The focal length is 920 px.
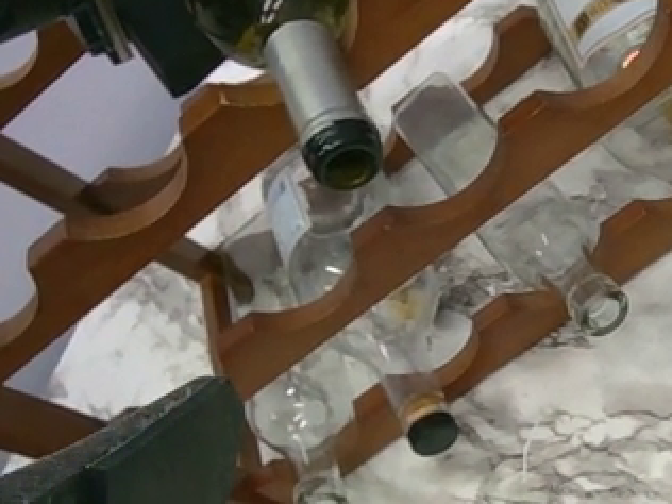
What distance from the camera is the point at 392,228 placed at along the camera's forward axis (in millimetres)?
466

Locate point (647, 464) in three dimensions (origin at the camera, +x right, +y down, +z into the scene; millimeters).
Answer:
(166, 115, 472)

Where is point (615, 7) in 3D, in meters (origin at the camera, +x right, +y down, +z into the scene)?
(0.161, -0.142, 0.516)

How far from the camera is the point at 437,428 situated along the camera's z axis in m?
0.516

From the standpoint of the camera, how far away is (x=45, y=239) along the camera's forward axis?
0.444 metres

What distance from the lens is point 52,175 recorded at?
67.0cm

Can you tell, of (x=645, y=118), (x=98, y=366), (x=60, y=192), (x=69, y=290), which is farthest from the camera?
(x=98, y=366)

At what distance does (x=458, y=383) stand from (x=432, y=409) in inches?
2.12

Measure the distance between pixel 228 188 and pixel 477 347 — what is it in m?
0.203

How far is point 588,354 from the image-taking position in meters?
0.530

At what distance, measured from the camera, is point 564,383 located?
53.2 centimetres

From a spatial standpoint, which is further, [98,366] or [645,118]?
[98,366]

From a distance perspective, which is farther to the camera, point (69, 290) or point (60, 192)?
point (60, 192)

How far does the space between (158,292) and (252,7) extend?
1.687 ft

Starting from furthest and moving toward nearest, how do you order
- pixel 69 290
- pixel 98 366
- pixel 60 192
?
pixel 98 366 > pixel 60 192 > pixel 69 290

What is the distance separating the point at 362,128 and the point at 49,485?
0.821 ft

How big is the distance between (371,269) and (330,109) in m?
0.149

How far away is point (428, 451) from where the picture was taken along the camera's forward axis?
523mm

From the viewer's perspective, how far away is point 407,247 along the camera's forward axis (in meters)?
0.474

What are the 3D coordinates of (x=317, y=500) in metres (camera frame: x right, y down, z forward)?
(-0.008, 0.144, 0.546)

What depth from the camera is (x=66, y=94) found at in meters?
0.945

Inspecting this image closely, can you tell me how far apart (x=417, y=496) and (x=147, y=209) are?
25.2 centimetres
